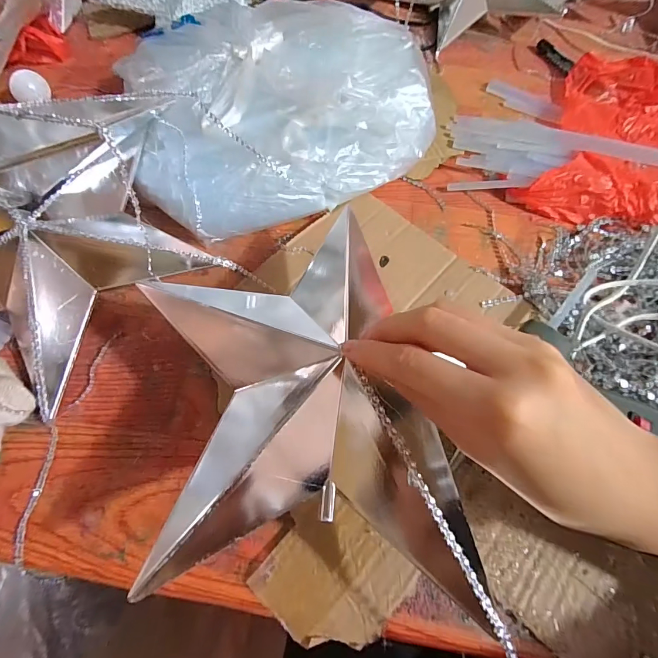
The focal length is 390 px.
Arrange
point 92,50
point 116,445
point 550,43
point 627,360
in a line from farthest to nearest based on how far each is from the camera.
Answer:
point 550,43, point 92,50, point 627,360, point 116,445

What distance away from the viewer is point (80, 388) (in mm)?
293

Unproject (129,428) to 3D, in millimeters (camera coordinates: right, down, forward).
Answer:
(-145, 70, 285)

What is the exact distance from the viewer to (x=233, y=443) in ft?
0.677

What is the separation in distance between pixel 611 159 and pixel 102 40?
0.660m

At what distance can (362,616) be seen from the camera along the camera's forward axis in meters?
0.248

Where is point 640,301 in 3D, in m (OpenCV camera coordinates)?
(0.270, -0.027, 0.350)

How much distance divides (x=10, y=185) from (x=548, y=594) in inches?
17.82

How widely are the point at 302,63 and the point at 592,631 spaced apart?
1.547 ft

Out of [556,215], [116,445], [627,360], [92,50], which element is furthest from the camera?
[92,50]

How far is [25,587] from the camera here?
1.303 ft

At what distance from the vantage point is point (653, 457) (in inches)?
6.56

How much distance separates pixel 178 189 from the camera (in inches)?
12.61

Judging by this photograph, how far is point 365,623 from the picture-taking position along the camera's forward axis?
9.73 inches

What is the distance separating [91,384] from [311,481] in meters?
0.197

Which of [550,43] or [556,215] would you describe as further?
[550,43]

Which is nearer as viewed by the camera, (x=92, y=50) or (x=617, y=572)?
(x=617, y=572)

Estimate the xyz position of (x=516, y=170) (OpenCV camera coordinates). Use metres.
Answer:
(0.196, -0.170, 0.404)

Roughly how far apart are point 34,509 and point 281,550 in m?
0.162

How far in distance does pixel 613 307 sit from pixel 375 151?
0.242 m

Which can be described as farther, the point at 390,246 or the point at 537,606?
the point at 390,246

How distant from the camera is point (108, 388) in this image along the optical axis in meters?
0.294

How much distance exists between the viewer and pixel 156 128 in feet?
1.045
